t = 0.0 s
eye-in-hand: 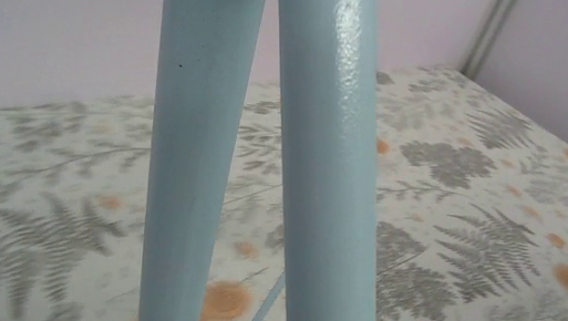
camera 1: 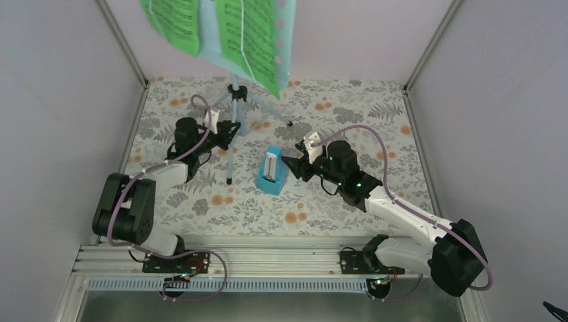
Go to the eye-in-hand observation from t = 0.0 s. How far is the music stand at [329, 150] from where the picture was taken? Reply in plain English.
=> Maybe 66 mm.
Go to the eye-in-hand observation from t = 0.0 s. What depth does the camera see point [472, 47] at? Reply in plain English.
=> Depth: 820 mm.
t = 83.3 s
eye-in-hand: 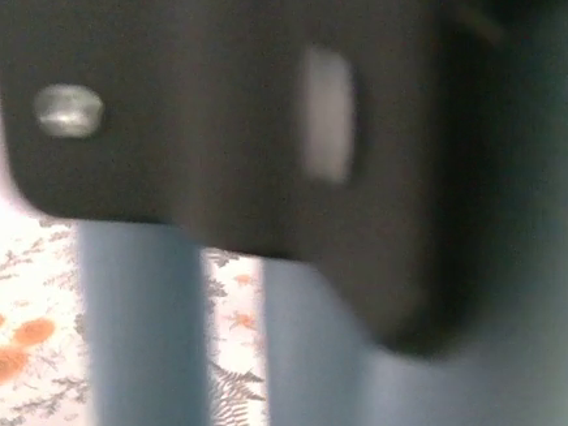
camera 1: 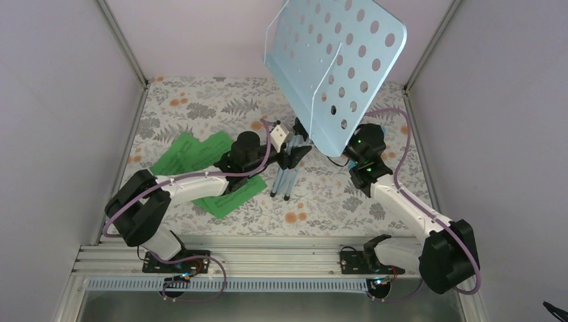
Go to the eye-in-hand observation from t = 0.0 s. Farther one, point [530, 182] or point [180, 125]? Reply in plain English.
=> Point [530, 182] is farther.
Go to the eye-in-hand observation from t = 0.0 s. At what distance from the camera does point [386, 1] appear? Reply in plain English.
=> The camera is 632 mm from point [386, 1].
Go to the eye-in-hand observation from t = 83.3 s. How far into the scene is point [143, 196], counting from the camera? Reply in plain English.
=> Point [143, 196] sits about 55 mm away.
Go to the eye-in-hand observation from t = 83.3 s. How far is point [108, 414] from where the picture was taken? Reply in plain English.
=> The camera is 66 mm from point [108, 414].
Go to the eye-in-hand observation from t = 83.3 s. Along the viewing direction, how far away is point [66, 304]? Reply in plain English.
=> Point [66, 304] sits about 500 mm away.
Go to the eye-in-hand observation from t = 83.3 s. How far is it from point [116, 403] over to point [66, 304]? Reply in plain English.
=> The distance is about 468 mm.
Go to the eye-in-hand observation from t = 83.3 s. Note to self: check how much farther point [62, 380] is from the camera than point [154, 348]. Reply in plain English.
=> Point [62, 380] sits 359 mm further back.
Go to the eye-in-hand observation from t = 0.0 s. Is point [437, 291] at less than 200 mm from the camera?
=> nope
